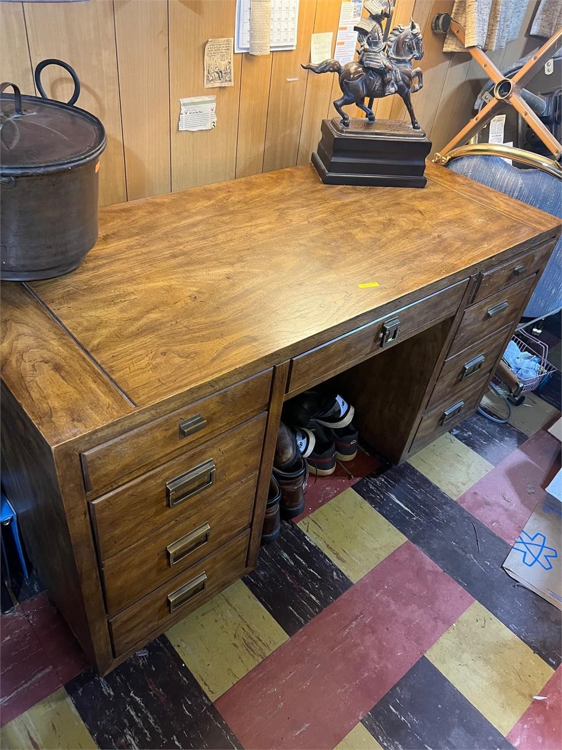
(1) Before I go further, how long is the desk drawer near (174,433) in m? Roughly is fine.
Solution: 0.4 m
